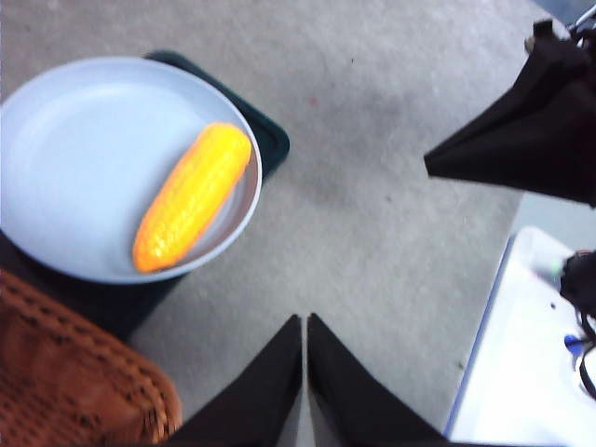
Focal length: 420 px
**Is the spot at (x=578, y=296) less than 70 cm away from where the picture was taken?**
yes

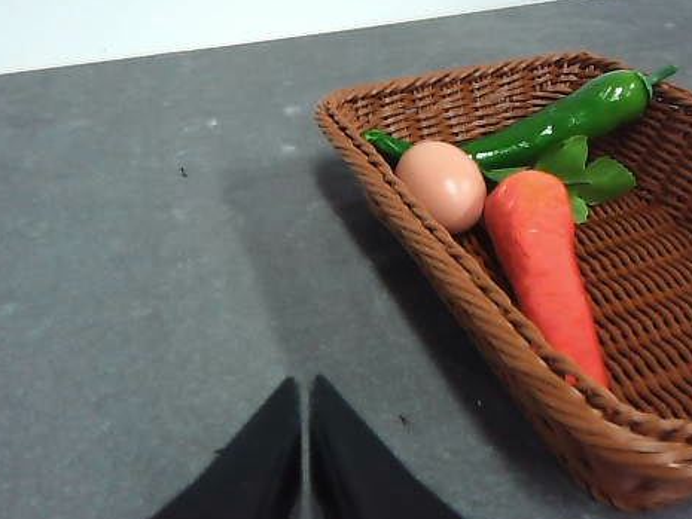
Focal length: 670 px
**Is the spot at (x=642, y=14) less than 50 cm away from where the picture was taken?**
no

